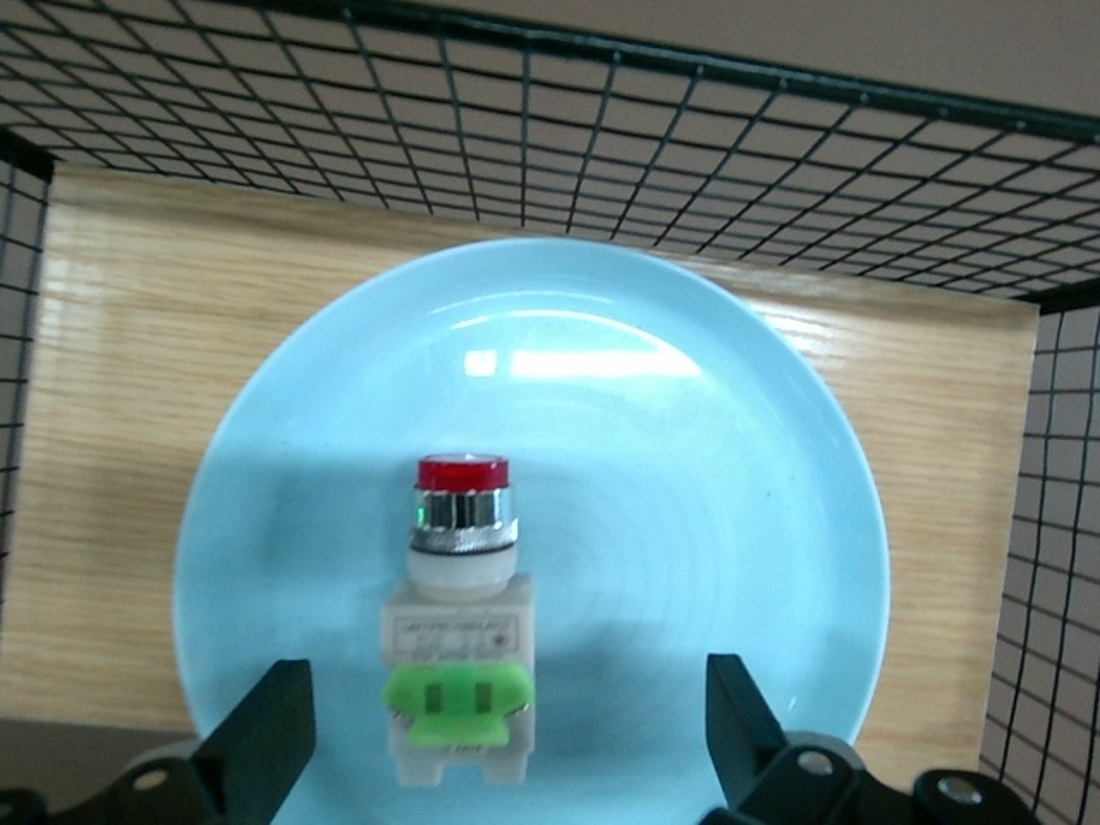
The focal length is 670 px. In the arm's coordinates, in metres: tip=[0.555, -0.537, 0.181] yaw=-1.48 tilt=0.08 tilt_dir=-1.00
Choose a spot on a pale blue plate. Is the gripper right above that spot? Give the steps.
Pale blue plate: pixel (724, 501)
Going straight down, the gripper lands at: (513, 671)
Error right in the picture ≈ 0.062 m
Error up in the picture ≈ 0.035 m
Picture right, in the arm's axes = (cos(yaw), sin(yaw)) = (cos(-1.48), sin(-1.48)) = (0.091, -0.996)
Picture up, in the arm's axes = (-sin(yaw), cos(yaw)) = (0.996, 0.091)
Move = error right × picture right + error up × picture up = 0.062 × (0.091, -0.996) + 0.035 × (0.996, 0.091) = (0.041, -0.059) m
Target = tip + move = (0.555, -0.537) + (0.041, -0.059) = (0.596, -0.596) m
Distance to move = √(0.041² + (-0.059)²) = 0.072 m
Lined up (within 0.02 m)? 0.072 ≥ 0.02, so no
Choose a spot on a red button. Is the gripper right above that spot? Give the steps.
Red button: pixel (459, 621)
Going straight down, the gripper lands at: (513, 671)
Error right in the picture ≈ -0.013 m
Error up in the picture ≈ 0.014 m
Picture right, in the arm's axes = (cos(yaw), sin(yaw)) = (cos(-1.48), sin(-1.48)) = (0.091, -0.996)
Picture up, in the arm's axes = (-sin(yaw), cos(yaw)) = (0.996, 0.091)
Move = error right × picture right + error up × picture up = -0.013 × (0.091, -0.996) + 0.014 × (0.996, 0.091) = (0.013, 0.014) m
Target = tip + move = (0.555, -0.537) + (0.013, 0.014) = (0.568, -0.523) m
Distance to move = √(0.013² + 0.014²) = 0.019 m
Lined up (within 0.02 m)? 0.019 < 0.02, so yes
